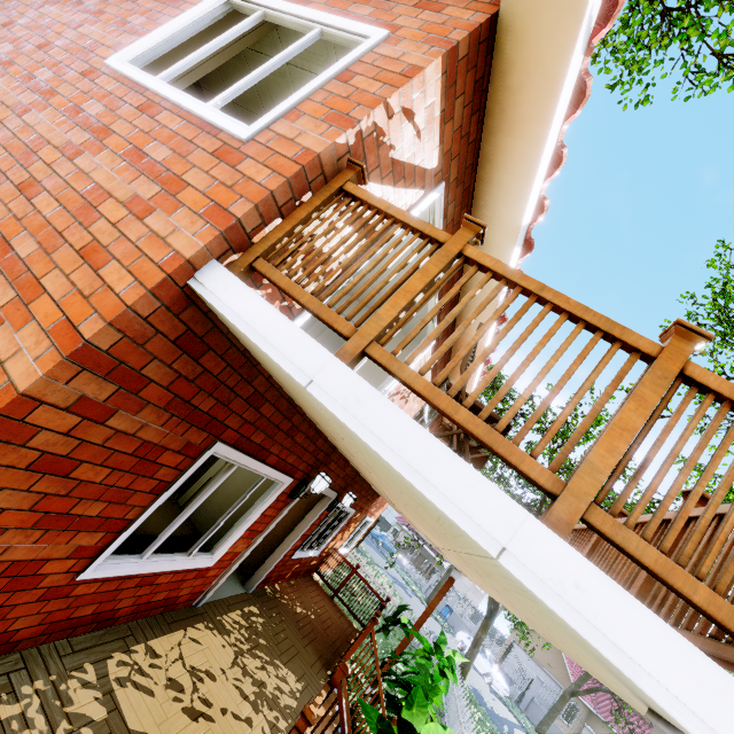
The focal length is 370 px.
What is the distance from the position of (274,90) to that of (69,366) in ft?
17.3

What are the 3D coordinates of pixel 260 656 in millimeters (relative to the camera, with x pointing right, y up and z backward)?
(-1503, -4103, -5199)

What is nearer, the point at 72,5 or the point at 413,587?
the point at 72,5

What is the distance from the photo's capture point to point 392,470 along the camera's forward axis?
1.58 m

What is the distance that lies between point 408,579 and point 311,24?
41.7m

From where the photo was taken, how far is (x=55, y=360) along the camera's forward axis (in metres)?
1.79

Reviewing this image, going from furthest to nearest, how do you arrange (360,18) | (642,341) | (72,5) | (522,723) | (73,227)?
(522,723) → (72,5) → (360,18) → (73,227) → (642,341)

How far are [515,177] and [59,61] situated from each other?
4.29 metres

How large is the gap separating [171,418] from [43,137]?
2344mm

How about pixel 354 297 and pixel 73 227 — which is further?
pixel 73 227

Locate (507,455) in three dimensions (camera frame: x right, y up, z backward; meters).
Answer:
(0.56, -0.35, -1.46)

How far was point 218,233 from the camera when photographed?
2.02 m

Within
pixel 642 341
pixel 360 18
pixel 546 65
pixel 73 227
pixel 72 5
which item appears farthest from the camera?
pixel 72 5

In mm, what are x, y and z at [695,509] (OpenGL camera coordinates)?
(2002, -870, -2236)

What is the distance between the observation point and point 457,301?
571 centimetres

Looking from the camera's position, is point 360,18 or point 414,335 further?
point 360,18

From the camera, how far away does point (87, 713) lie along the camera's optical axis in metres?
2.84

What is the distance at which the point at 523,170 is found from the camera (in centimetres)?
338

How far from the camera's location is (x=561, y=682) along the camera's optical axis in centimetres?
2919

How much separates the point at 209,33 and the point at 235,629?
7400mm

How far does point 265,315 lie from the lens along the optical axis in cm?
185

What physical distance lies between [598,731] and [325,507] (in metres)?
38.8

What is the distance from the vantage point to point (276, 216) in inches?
88.3
